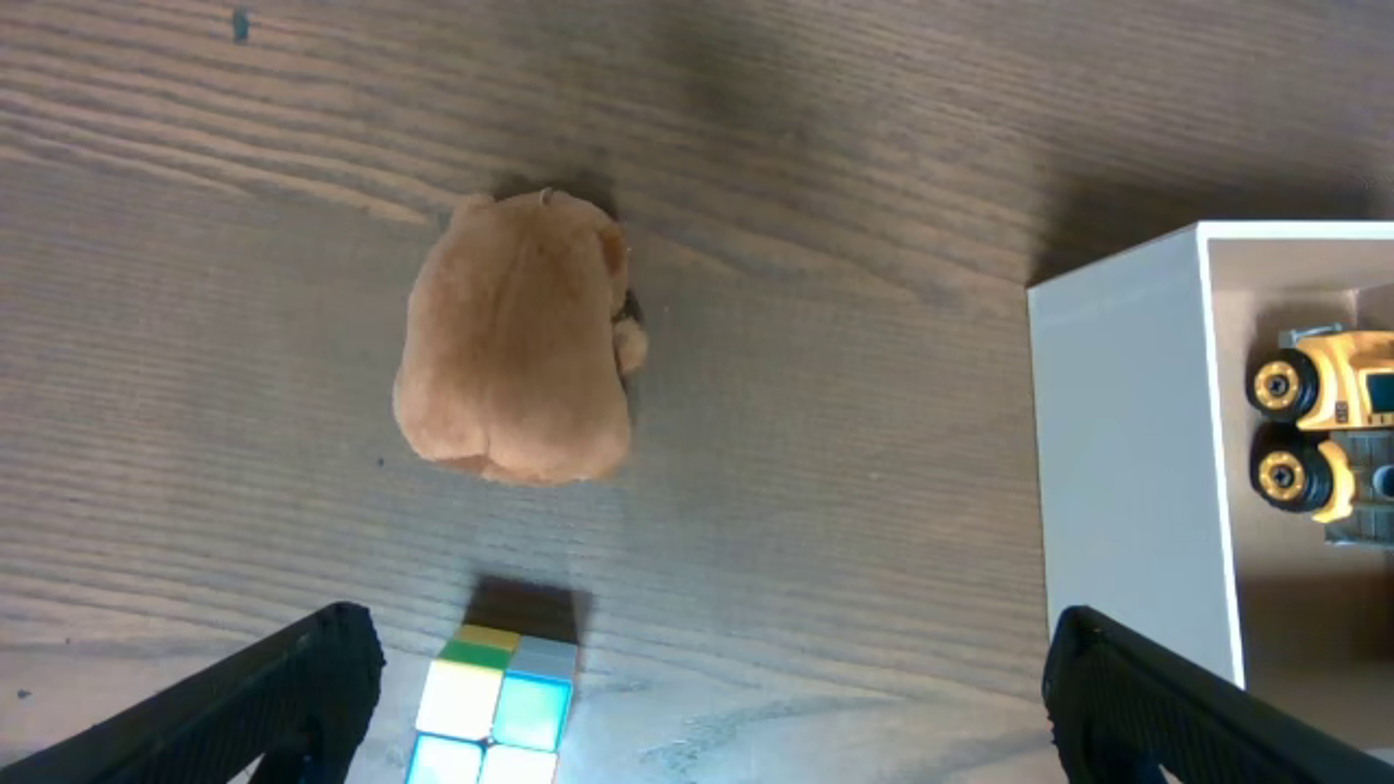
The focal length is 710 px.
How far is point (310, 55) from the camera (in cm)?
30.6
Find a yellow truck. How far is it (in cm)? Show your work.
Location: (1323, 384)
Endpoints: (1321, 329), (1321, 521)
Apparent size = 521 − 329 = 192 px
Real size ≈ 8.8 cm
Distance = focal length × real size ÷ apparent size = 710 × 8.8 ÷ 192 = 32.5 cm
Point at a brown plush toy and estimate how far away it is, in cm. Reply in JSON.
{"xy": [526, 336], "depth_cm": 22.8}
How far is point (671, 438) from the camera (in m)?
0.314
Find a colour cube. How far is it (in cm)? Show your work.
Location: (495, 700)
Endpoints: (423, 700), (562, 727)
Apparent size = √((562 − 423)² + (727 − 700)²) = 142 px
Real size ≈ 5.0 cm
Distance = focal length × real size ÷ apparent size = 710 × 5.0 ÷ 142 = 25.0 cm
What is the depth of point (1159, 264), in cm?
25.7
